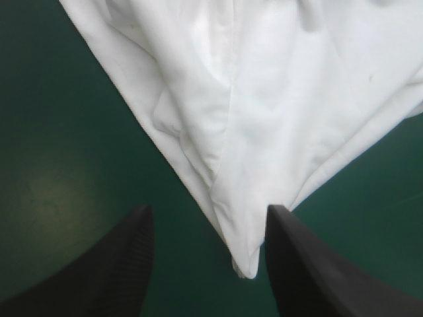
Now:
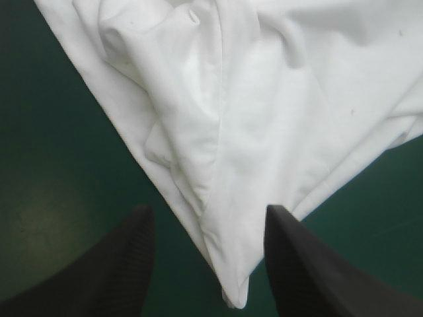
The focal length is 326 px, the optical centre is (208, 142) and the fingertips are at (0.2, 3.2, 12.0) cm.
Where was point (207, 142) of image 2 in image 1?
[217, 110]
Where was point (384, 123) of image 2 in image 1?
[404, 90]
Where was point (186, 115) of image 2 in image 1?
[195, 80]
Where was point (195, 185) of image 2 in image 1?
[205, 154]
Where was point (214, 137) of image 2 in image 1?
[224, 105]
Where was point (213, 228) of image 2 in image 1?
[223, 199]
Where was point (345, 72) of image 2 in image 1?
[364, 35]
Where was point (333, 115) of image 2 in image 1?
[350, 82]
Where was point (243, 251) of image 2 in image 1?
[254, 221]
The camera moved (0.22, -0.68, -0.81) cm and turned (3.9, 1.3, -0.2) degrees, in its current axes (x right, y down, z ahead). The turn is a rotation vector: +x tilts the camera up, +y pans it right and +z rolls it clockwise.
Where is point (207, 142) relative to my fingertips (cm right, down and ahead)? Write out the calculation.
In image 1: (217, 110)
Lens distortion: small
Without the rotation = (217, 110) rotated by (-3.9, -1.3, 0.2) degrees = (210, 132)
Shift in y = 132 - 142 = -10 px
Pixels from centre = 132 - 142 = -10 px
Depth = (focal length · move down - pixels from centre · move ahead) / shift = (326 · (-0.68) - (-10) · (-0.81)) / (-10) = (-221.68 - 8.1) / (-10) = -229.78 / (-10) = 23.0 cm
Right of the camera = (x - centre x) · depth / focal length = (207 - 208) · 23.0 / 326 = -0.1 cm
Down from the camera = (y - centre y) · depth / focal length = (142 - 142) · 23.0 / 326 = 0.0 cm
From the fingertips = (right, down, depth) - fingertips = (-0.1, 0.0, 23.0) - (0.2, 3.2, 12.0) = (-0.3, -3.2, 11.0) cm
Between the fingers? no
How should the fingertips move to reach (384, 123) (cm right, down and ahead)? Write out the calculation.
In image 1: (404, 90)
Lens distortion: small
Without the rotation = (404, 90) rotated by (-3.9, -1.3, 0.2) degrees = (393, 114)
Shift in x = 393 - 384 = 9 px, too small to triangulate
Estimated depth ≈ 27.0 cm
Right of the camera ≈ 14.4 cm
Down from the camera ≈ -1.5 cm
From the fingertips = (right, down, depth) - fingertips = (14.4, -1.5, 27.0) - (0.2, 3.2, 12.0) = (14.2, -4.7, 15.0) cm
Between the fingers? no
